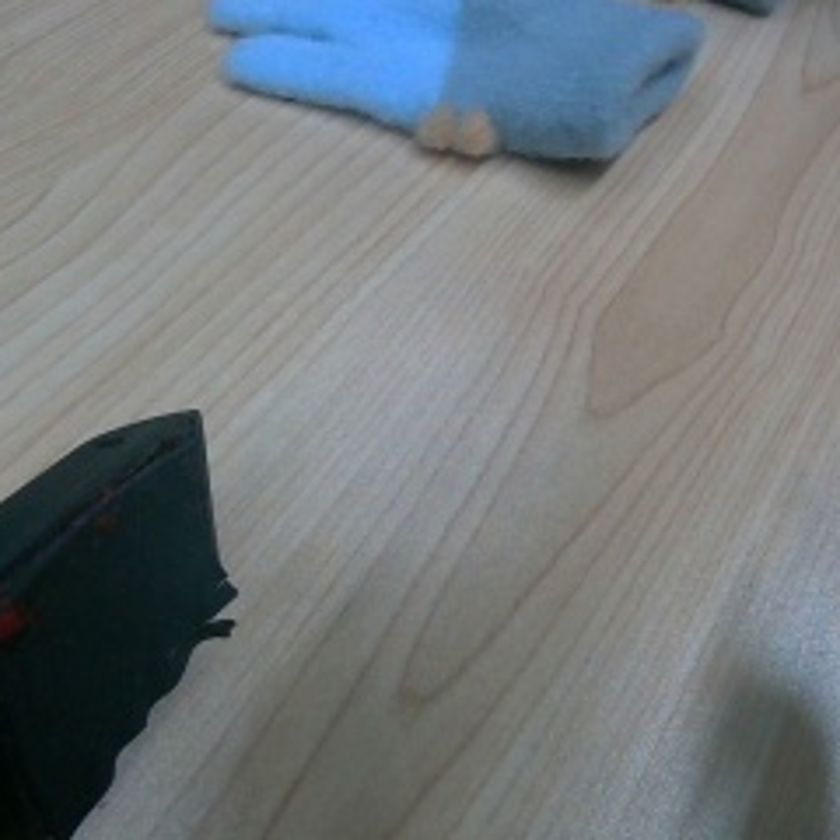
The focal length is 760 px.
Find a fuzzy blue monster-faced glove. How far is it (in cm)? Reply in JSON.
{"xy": [526, 78], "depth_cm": 17.1}
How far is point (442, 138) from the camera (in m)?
0.18
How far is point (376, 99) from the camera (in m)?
0.18
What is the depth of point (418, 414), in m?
0.14
